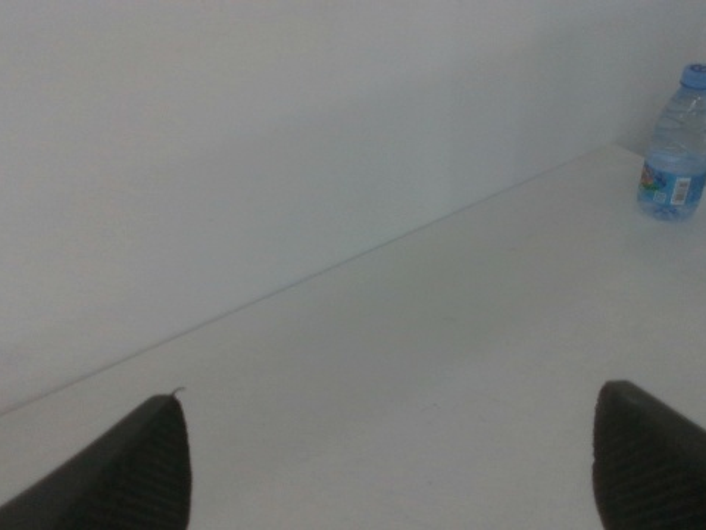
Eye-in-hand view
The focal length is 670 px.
Looking through the camera, the surface at (112, 330) is about 0.608 m away.
Looking at the surface at (371, 377) and the surface at (512, 230), what sits nearer the lens is the surface at (371, 377).
Seen from the camera, of the surface at (0, 245) and the surface at (659, 323) the further one is the surface at (659, 323).
For the surface at (565, 301) versus the surface at (658, 31), closer to the camera is the surface at (565, 301).
